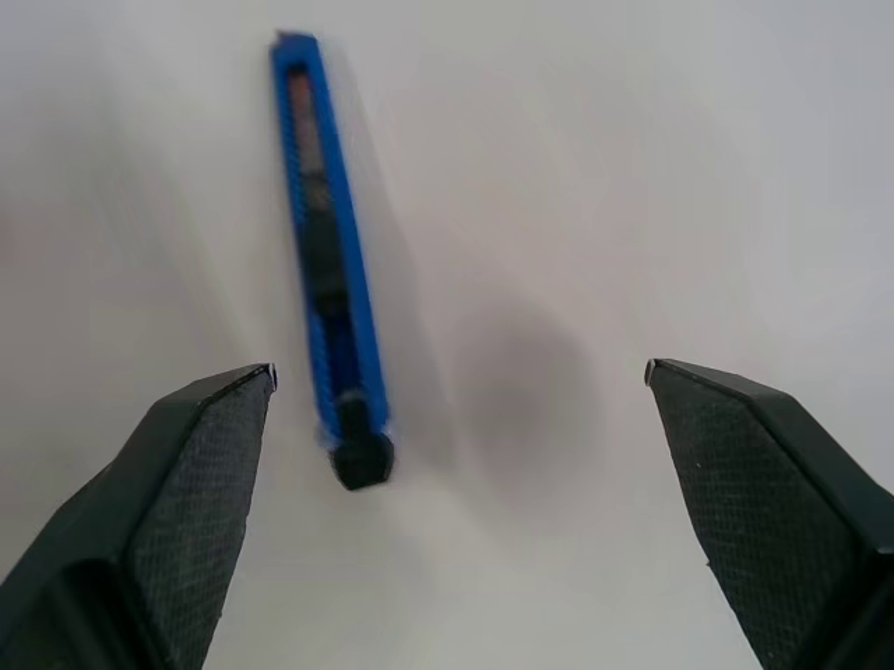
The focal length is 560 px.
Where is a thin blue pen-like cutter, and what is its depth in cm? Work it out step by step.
Position in the image: (349, 387)
Edges: (301, 264), (360, 254)
Size in pixels = sqrt((360 - 301)^2 + (264 - 254)^2) = 60 px
Physical size ≈ 1.4 cm
Depth = focal length * physical size / size in pixels = 560 * 1.4 / 60 = 13.1 cm
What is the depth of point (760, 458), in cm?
6.9
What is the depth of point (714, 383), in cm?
8.1
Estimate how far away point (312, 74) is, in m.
0.137
